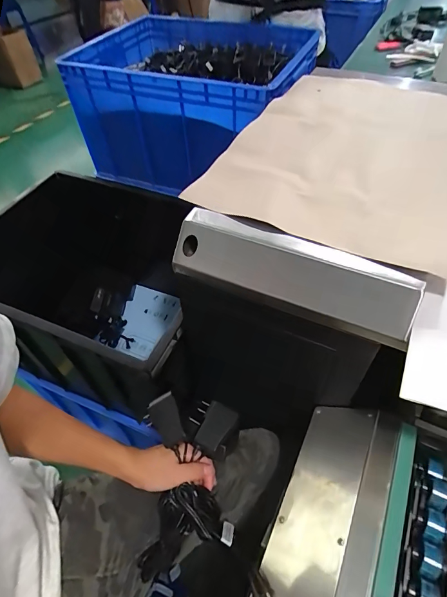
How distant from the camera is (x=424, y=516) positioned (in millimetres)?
434

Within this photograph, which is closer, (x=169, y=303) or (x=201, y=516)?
(x=201, y=516)

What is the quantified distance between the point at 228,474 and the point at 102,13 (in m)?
2.79

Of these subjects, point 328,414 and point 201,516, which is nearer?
point 201,516

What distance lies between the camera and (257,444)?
59.0 centimetres

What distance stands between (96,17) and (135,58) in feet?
4.86

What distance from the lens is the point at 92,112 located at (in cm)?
81.4

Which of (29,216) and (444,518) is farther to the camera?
(29,216)

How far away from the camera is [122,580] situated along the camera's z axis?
45.4cm

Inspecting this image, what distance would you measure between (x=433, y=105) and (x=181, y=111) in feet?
1.51

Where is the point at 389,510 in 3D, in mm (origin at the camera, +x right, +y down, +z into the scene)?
(189, 242, 408)

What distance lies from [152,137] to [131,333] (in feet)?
1.65

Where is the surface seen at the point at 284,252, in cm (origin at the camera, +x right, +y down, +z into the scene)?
(7.0, -5.3, 40.9)

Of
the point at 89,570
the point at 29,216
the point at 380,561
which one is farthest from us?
the point at 29,216

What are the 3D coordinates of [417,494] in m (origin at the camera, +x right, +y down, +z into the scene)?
(0.243, 0.245, 0.450)

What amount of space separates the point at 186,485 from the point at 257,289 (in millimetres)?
292

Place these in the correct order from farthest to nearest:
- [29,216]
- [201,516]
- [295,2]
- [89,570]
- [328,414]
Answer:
1. [29,216]
2. [295,2]
3. [328,414]
4. [201,516]
5. [89,570]

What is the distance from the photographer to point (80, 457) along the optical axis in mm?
469

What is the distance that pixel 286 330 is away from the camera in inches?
18.01

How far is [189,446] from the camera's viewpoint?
51.3 centimetres

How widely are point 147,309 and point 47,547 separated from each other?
2.184ft

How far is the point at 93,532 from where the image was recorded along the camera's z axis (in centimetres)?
45.3

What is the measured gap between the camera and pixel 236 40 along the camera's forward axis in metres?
0.81
